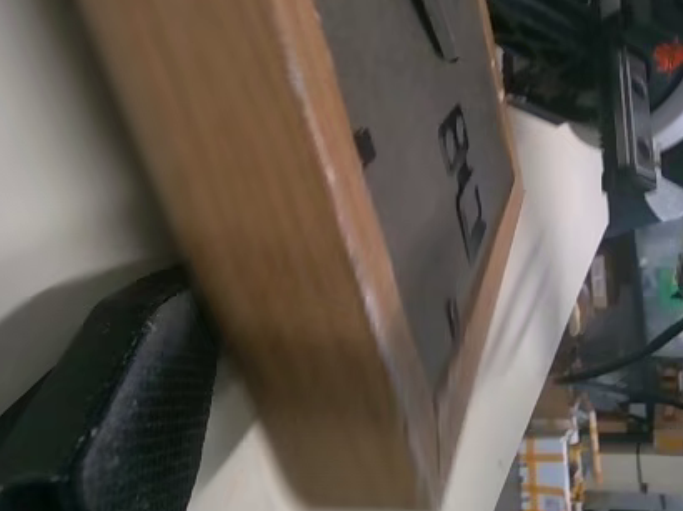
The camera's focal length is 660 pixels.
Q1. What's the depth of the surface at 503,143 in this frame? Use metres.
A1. 0.160 m

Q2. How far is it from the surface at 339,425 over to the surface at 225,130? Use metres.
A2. 0.040 m

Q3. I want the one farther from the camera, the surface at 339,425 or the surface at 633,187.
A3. the surface at 633,187

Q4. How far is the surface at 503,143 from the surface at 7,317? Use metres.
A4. 0.120 m

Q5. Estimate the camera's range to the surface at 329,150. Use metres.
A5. 0.070 m

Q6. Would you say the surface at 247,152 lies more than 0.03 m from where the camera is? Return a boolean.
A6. true

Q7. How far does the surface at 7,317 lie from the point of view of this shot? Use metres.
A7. 0.076 m

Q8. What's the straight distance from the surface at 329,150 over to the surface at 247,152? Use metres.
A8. 0.009 m

